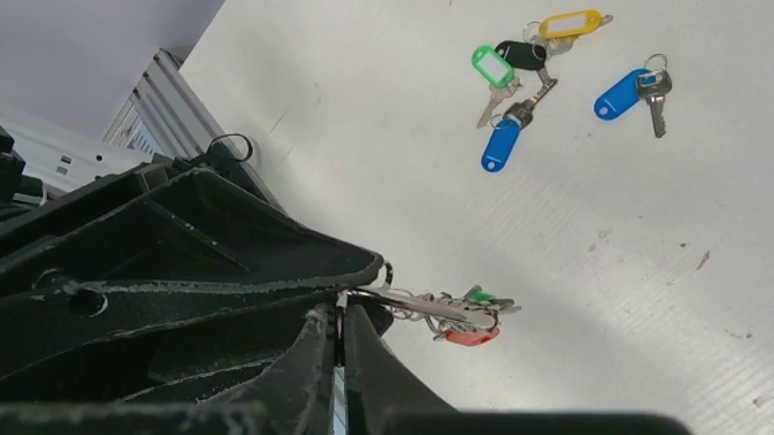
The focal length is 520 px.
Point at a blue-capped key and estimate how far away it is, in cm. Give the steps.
Position in the image: (503, 138)
Opposite edges: (487, 170), (513, 120)
Apparent span = √((513 − 487)² + (170 − 120)²) = 56 px
Real span ≈ 4.8 cm
Distance = focal length × real span / apparent span = 520 × 4.8 / 56 = 44.6 cm
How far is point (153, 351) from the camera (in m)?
0.162
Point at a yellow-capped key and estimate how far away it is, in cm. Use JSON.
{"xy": [573, 24], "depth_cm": 43.5}
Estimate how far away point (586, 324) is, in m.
0.405
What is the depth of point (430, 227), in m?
0.487
